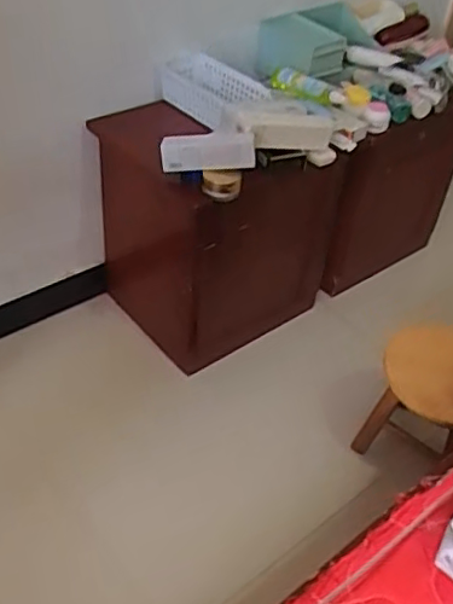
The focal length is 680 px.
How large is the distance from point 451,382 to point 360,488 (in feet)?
0.935

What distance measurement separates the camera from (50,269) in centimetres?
143.8

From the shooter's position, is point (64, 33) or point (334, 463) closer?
point (64, 33)

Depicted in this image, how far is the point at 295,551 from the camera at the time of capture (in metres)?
1.242

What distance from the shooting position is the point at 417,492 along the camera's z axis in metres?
0.887

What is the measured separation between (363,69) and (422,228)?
485mm

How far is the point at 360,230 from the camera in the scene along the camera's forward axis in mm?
1560

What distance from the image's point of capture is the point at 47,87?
1059 millimetres

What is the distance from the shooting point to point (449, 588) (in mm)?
798

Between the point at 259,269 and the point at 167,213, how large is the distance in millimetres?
219

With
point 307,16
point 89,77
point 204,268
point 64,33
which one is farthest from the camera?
point 307,16

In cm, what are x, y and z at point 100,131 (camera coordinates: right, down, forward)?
(-24.8, -33.8, 134.6)

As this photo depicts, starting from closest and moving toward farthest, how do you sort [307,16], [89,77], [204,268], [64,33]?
1. [64,33]
2. [89,77]
3. [204,268]
4. [307,16]

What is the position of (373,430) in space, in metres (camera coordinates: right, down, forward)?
(0.284, 0.248, 1.310)

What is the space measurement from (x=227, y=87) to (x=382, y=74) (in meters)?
0.354

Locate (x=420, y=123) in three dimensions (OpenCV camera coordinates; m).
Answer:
(0.411, -0.376, 1.426)

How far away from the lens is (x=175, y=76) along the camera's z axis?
139.5 cm

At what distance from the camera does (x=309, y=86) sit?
1.334 m

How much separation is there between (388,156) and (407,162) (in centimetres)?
9.0

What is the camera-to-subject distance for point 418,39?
1564 millimetres

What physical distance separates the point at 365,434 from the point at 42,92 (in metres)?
0.846

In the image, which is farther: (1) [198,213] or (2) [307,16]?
(2) [307,16]

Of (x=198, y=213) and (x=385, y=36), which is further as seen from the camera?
(x=385, y=36)
